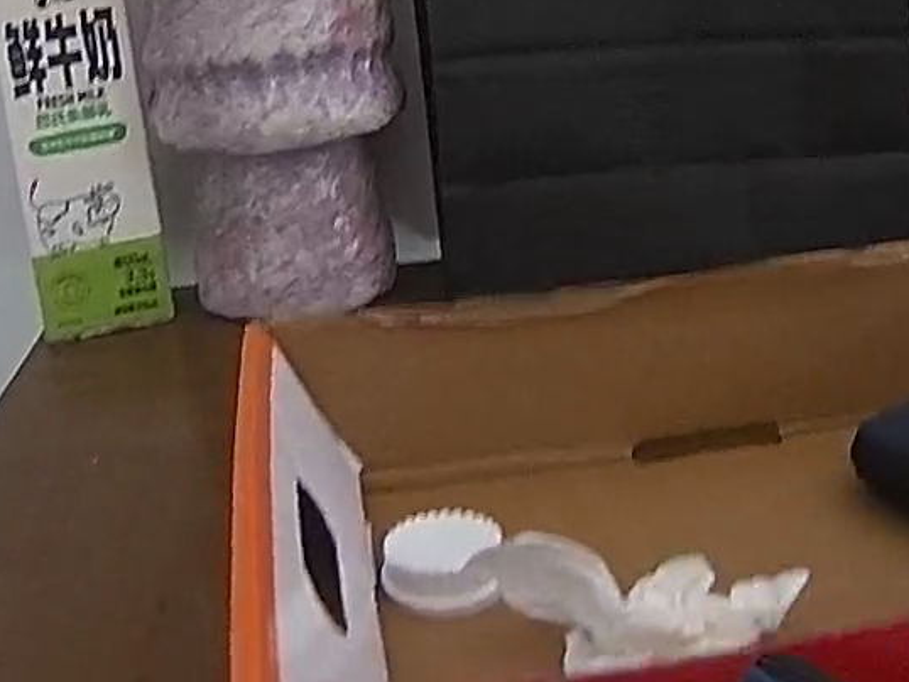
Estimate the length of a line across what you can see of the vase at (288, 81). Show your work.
Actual span ~ 12.6 cm
Opposite edges: (144, 100), (392, 69)
Span in pixels = sqrt((392 - 144)**2 + (100 - 69)**2) = 250 px
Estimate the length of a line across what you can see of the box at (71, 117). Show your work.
Actual span ~ 6.9 cm
Opposite edges: (8, 127), (140, 108)
Span in pixels = sqrt((140 - 8)**2 + (127 - 108)**2) = 133 px
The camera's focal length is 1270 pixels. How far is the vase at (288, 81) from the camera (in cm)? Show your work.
Distance = focal length * actual span / span in pixels = 1270 * 12.6 / 250 = 64.0 cm
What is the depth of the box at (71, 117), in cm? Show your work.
Distance = focal length * actual span / span in pixels = 1270 * 6.9 / 133 = 65.9 cm
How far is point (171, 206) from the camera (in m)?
0.689
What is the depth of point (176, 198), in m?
0.684
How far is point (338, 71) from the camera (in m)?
0.606
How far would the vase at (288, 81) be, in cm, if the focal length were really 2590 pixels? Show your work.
Distance = focal length * actual span / span in pixels = 2590 * 12.6 / 250 = 130.5 cm
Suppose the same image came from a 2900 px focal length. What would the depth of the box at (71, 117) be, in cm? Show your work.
Distance = focal length * actual span / span in pixels = 2900 * 6.9 / 133 = 150.5 cm
